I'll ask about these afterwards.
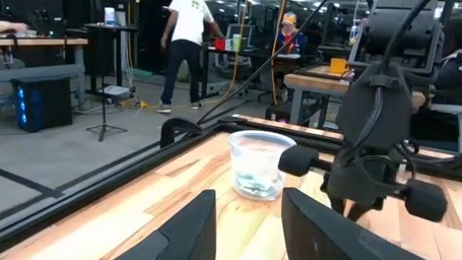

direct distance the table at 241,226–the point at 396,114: 9.5 in
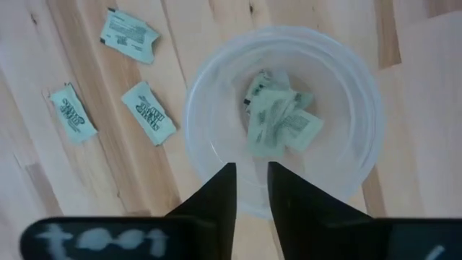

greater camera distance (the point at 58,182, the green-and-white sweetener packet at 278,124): the point at 58,182
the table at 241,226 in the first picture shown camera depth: 17.1 in
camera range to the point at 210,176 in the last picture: 5.5 in
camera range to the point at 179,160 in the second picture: 9.5 in
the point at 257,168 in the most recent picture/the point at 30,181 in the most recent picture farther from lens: the point at 30,181 in the most recent picture
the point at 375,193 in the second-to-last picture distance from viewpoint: 12.9 in
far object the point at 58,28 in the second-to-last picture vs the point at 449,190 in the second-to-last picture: the point at 58,28 in the second-to-last picture
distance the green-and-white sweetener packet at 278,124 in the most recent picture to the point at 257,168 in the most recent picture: 1.9 in
